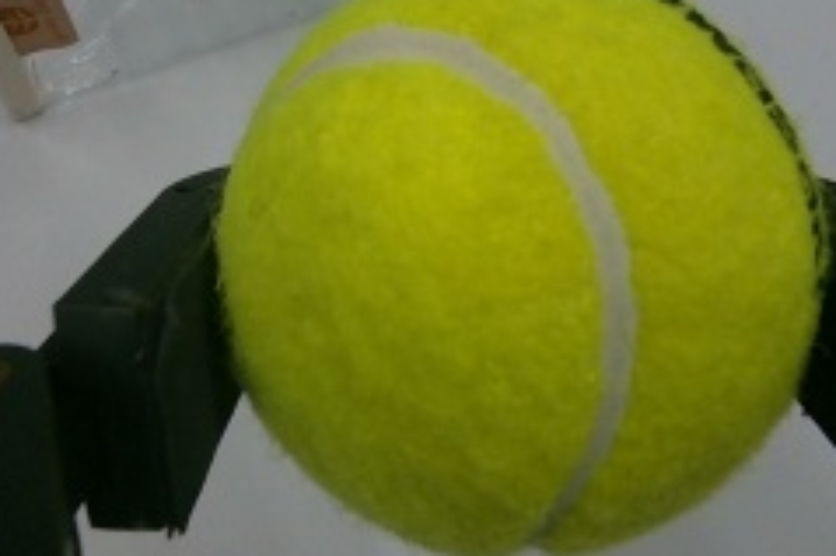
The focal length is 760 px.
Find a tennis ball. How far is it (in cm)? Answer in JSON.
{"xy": [519, 232], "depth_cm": 6.2}
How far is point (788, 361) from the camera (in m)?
0.070
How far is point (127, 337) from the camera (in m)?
0.066
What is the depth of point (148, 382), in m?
0.067
